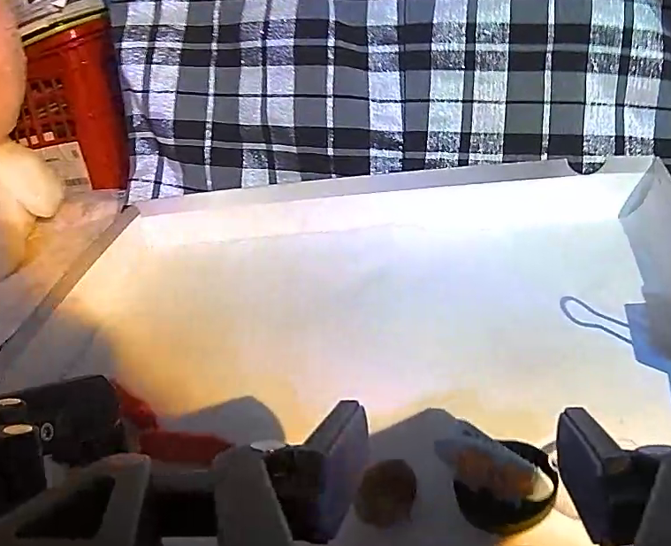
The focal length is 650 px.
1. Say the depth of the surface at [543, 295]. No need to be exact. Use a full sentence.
The image puts the surface at [543, 295] at a depth of 285mm.
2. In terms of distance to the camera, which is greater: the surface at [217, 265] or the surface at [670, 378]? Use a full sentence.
Between the surface at [217, 265] and the surface at [670, 378], the object deeper in the scene is the surface at [217, 265].
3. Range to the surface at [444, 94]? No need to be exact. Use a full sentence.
The distance between the lens and the surface at [444, 94] is 350mm.
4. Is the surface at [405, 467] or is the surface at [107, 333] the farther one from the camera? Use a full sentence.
Of the two, the surface at [405, 467] and the surface at [107, 333], the farther is the surface at [107, 333].
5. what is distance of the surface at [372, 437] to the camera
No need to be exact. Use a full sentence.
The z-distance from the camera to the surface at [372, 437] is 237mm.
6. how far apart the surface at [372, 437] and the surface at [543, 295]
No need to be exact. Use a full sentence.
In the real scene, the surface at [372, 437] and the surface at [543, 295] are separated by 106mm, point to point.
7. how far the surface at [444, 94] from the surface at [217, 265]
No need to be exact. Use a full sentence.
Between the surface at [444, 94] and the surface at [217, 265], the distance is 155mm.
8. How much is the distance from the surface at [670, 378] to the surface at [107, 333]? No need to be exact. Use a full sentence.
The 3D distance between the surface at [670, 378] and the surface at [107, 333] comes to 267mm.
